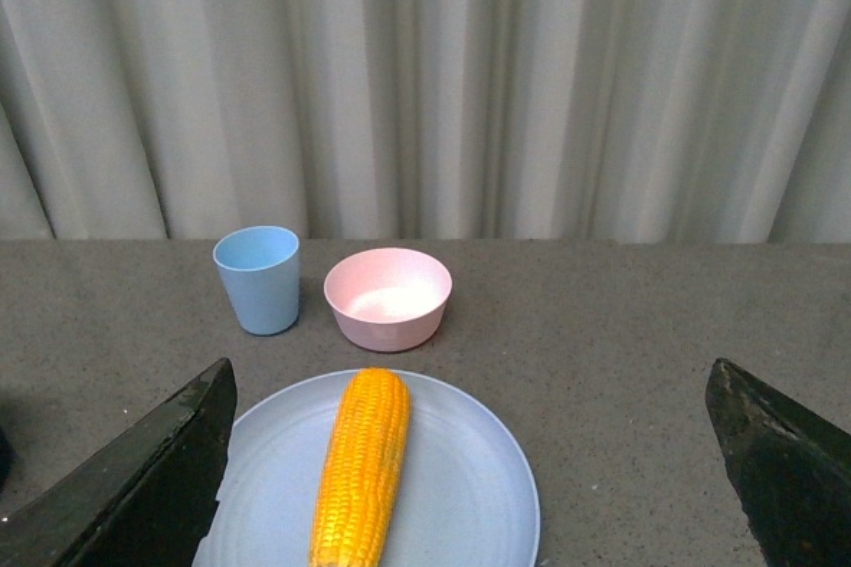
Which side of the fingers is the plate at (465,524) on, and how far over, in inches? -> right 1.0
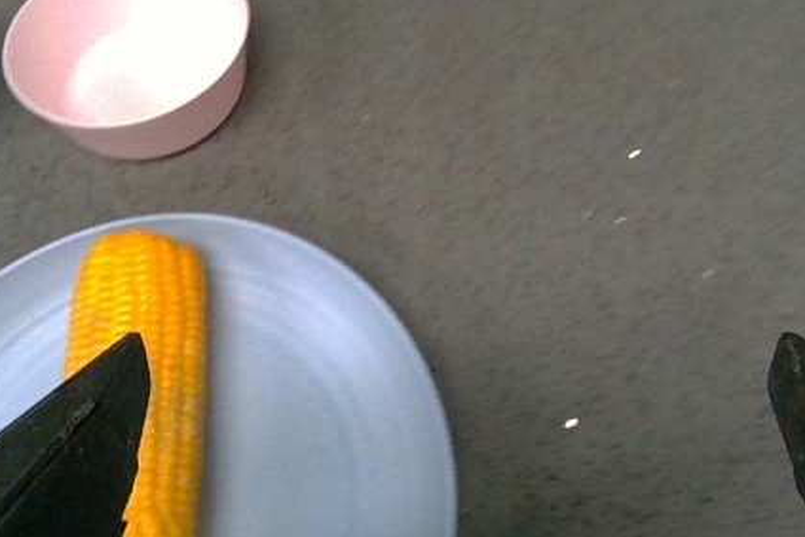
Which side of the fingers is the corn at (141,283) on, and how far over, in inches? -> left 3.9
